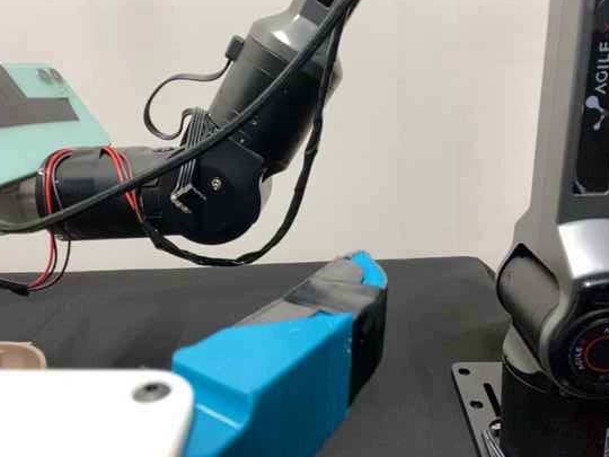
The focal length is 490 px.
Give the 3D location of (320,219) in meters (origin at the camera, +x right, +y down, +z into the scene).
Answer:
(0.023, -0.013, 0.704)

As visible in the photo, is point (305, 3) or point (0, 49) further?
point (0, 49)

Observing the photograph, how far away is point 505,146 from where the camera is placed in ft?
2.17

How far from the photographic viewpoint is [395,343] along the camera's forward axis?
53.5 centimetres

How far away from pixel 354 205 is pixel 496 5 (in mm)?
308

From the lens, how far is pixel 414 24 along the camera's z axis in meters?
0.62

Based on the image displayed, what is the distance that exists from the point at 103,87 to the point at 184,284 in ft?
0.95

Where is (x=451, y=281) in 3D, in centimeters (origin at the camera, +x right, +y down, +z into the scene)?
(19.3, 7.0, 65.6)

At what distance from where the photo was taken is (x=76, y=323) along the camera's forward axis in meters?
0.61

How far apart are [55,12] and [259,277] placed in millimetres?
439

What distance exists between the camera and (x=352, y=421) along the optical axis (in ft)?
1.43

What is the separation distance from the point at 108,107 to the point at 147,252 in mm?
213

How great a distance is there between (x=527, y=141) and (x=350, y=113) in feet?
0.78

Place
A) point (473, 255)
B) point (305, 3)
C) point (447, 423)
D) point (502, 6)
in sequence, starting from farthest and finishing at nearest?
point (473, 255)
point (502, 6)
point (447, 423)
point (305, 3)

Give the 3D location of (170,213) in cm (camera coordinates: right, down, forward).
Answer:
(-7.8, -0.9, 28.6)

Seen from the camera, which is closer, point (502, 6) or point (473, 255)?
point (502, 6)

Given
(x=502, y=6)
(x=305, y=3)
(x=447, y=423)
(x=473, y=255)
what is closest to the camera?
(x=305, y=3)

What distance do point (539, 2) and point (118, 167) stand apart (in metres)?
0.56

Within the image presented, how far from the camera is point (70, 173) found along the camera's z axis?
298 mm

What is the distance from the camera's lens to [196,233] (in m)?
0.29

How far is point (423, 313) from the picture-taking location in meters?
0.59

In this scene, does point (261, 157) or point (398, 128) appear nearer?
point (261, 157)

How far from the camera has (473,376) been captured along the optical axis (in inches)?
19.01
